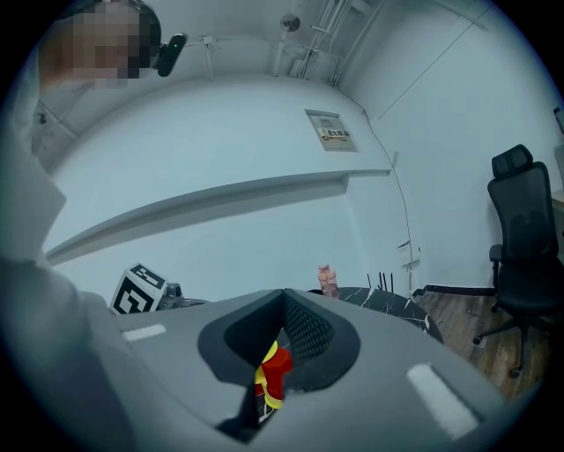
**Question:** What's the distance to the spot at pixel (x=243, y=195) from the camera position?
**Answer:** Approximately 91.9 centimeters.

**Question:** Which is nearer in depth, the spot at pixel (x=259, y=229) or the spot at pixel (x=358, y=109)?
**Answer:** The spot at pixel (x=259, y=229).

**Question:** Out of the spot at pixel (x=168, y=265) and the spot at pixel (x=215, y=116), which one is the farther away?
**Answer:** The spot at pixel (x=215, y=116).

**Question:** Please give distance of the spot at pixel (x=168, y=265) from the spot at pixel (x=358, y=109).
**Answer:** Approximately 258.8 centimeters.

